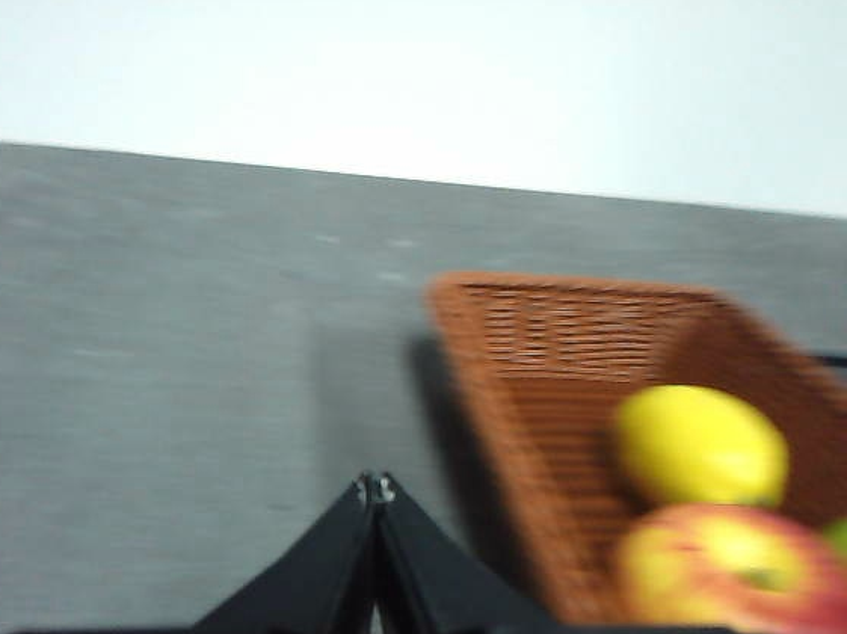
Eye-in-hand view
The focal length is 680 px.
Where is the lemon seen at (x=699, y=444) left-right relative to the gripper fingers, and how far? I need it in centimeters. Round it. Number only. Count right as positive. 14
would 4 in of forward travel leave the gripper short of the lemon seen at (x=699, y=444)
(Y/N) Y
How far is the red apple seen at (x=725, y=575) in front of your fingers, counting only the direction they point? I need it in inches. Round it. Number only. 2
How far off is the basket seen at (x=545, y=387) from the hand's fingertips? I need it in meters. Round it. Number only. 0.29
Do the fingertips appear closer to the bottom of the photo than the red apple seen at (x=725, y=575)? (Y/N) N
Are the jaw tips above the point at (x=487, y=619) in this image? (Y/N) Y
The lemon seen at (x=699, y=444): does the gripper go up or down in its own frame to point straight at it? down
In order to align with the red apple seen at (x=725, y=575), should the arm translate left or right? right
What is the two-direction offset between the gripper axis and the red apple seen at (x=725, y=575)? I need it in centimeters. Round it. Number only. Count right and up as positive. (10, -5)
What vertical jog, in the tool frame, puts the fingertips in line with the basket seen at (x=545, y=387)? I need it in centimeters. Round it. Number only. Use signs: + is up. -9
